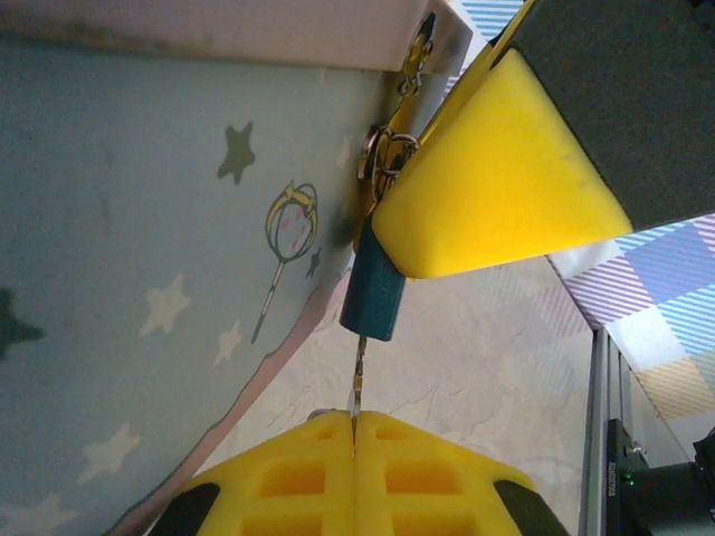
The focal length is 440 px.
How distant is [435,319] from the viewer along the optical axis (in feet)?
1.018

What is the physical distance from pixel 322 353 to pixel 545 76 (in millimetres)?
173

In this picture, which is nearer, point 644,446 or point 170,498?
point 170,498

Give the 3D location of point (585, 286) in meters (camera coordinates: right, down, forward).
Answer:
(0.354, 0.025, 0.657)

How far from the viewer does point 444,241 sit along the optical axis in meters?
0.077

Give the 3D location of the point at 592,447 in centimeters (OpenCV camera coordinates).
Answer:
(22.8, 16.8, 41.1)

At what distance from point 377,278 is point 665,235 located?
66.1 centimetres

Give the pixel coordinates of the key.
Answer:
[358,374]

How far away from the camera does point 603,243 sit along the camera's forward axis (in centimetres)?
63.0

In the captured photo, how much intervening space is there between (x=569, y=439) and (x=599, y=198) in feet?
1.259

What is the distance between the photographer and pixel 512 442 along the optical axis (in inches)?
12.20

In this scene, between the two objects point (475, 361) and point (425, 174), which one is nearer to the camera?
point (425, 174)

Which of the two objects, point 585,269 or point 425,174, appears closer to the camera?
point 425,174

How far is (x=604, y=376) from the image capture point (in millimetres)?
546

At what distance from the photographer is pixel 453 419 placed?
271mm

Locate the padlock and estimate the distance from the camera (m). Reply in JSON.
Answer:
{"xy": [371, 293], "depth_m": 0.084}

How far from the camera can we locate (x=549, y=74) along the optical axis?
0.067 meters

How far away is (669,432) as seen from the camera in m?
0.648
